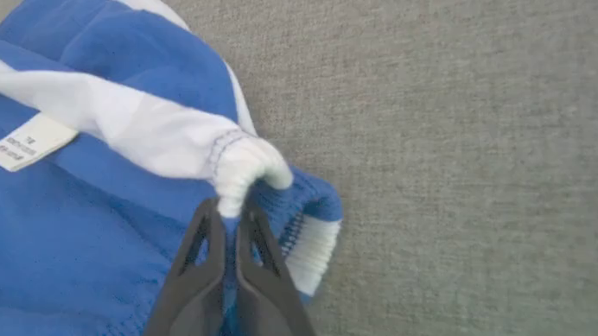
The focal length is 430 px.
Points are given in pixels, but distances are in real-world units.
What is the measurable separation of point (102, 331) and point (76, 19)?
158mm

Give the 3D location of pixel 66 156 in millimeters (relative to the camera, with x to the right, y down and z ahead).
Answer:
(-83, -4, 140)

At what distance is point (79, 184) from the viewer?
14.4cm

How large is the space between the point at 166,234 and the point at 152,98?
4.4 centimetres

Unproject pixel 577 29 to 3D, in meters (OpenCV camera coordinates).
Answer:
(0.067, -0.034, 0.117)

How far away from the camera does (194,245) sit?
0.086m

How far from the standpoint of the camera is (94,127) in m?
0.138

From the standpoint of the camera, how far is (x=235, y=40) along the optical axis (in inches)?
6.59

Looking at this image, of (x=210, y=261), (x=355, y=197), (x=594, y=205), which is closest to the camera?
(x=210, y=261)

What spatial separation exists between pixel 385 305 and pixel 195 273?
5.8 centimetres

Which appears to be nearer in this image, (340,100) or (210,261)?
(210,261)

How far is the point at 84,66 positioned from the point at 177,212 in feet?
0.288

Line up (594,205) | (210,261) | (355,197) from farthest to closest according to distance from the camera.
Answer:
1. (355,197)
2. (594,205)
3. (210,261)

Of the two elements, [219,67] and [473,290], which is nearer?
[473,290]

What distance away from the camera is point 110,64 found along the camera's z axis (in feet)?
0.525

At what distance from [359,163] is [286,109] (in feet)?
0.108

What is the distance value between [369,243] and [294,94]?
56 millimetres

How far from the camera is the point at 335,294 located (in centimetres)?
12.2

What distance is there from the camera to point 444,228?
4.54 inches

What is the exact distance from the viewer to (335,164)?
0.133 meters

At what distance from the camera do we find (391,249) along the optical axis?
0.391 feet

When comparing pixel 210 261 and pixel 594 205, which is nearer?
pixel 210 261

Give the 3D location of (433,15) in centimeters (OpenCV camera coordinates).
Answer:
(3.9, -4.4, 13.5)
